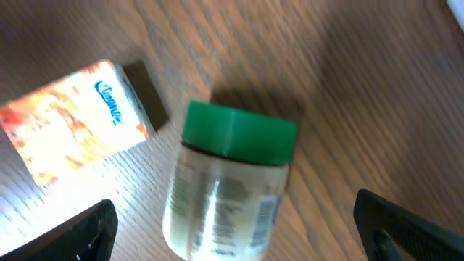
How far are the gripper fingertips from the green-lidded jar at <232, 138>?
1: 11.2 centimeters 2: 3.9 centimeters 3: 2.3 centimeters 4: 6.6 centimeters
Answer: 2: 3.9 centimeters
